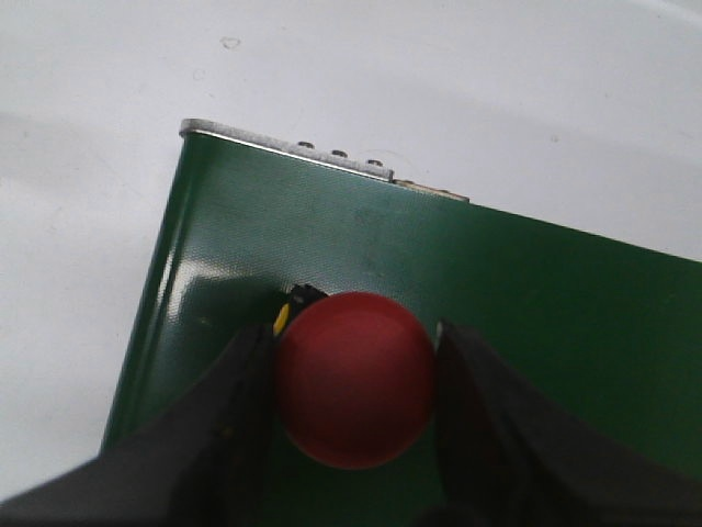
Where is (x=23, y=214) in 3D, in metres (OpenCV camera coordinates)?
(-0.149, -0.011, 0.247)

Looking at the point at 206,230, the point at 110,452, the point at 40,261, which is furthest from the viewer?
the point at 40,261

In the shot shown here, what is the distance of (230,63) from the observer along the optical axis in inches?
10.77

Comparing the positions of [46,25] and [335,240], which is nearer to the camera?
[335,240]

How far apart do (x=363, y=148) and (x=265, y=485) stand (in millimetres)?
166

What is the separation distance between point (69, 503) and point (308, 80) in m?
0.247

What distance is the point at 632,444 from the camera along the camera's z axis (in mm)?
214

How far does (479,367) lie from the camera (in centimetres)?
10.0

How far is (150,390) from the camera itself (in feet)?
0.603

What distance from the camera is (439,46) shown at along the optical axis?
29.7 cm

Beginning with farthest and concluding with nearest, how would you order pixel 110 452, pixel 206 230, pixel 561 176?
1. pixel 561 176
2. pixel 206 230
3. pixel 110 452

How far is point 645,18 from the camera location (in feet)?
1.065

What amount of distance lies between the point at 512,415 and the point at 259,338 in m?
0.053

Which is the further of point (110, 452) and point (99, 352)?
point (99, 352)

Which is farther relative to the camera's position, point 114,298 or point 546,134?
point 546,134

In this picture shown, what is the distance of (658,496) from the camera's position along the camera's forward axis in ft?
0.204

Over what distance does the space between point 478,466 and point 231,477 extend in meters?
0.041

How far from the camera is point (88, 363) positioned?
0.803 feet

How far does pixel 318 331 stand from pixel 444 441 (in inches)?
1.39

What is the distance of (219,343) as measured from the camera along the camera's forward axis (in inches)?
7.49

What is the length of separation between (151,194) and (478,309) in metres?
0.160

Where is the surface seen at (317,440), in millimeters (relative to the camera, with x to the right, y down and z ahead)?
(-7, 44, 117)

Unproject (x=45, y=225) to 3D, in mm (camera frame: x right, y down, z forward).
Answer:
(-140, -6, 248)
